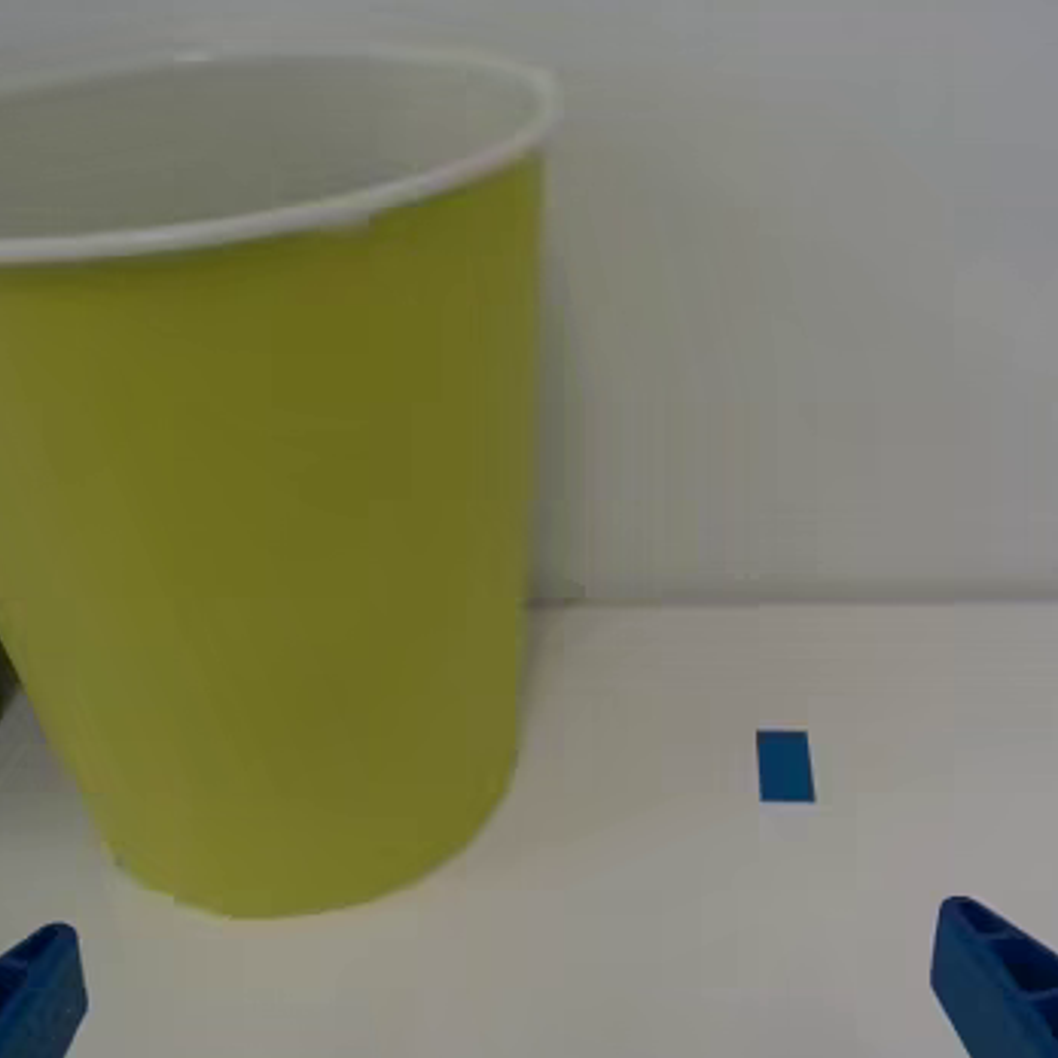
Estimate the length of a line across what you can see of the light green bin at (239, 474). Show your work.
Physical size ≈ 27.5 cm
Opposite edges: (170, 59), (170, 894)
Size in pixels = 894 − 59 = 835 px
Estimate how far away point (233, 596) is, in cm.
30.1
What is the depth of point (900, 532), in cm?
49.6
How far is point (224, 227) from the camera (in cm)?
23.9
